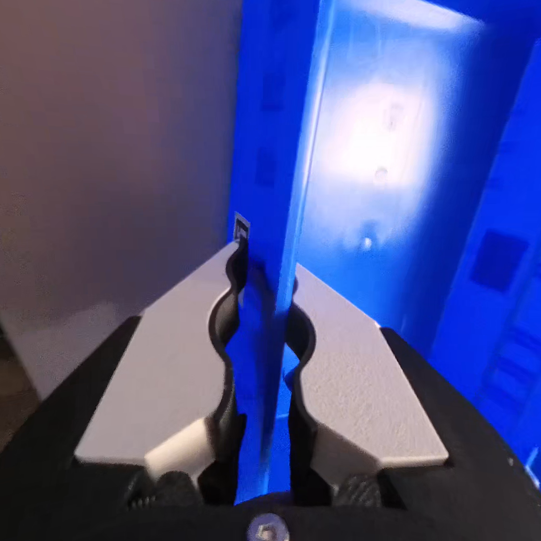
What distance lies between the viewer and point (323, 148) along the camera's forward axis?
0.619 feet

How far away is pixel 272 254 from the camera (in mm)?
115

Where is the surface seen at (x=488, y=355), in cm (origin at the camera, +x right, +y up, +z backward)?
(15.4, -6.2, -25.3)

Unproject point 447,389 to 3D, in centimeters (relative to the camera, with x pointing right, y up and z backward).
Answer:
(3.9, -2.6, -7.8)

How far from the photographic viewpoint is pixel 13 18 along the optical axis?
0.135m

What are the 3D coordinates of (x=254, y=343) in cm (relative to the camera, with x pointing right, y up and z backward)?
(-0.6, -2.8, -13.1)

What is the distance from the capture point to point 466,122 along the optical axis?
8.64 inches

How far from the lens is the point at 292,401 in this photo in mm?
77

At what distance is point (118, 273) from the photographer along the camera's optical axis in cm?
18.1

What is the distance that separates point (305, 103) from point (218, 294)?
0.057m

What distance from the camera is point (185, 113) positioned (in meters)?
0.168

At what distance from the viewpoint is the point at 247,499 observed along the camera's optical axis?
0.144 m

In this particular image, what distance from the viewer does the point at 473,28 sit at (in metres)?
0.198
